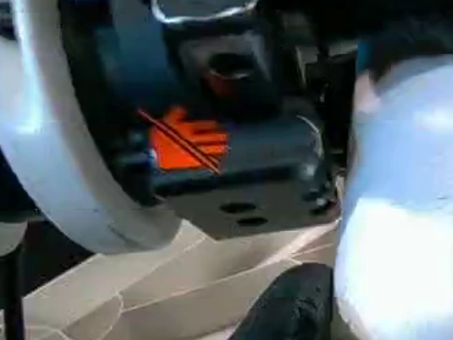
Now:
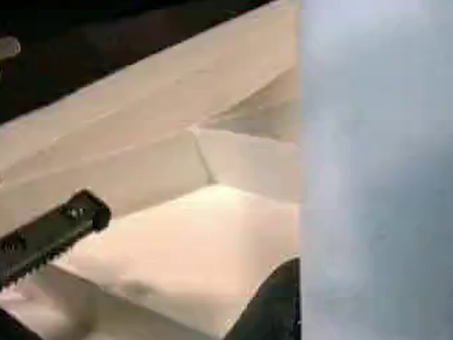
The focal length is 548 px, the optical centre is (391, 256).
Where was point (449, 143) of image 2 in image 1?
out of view
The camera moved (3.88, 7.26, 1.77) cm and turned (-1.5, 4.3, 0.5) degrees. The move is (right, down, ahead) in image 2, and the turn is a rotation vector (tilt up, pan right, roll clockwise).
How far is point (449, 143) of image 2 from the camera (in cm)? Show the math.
Match in image 1: out of view, so can't triangulate
Depth by eye ≈ 4.7 cm
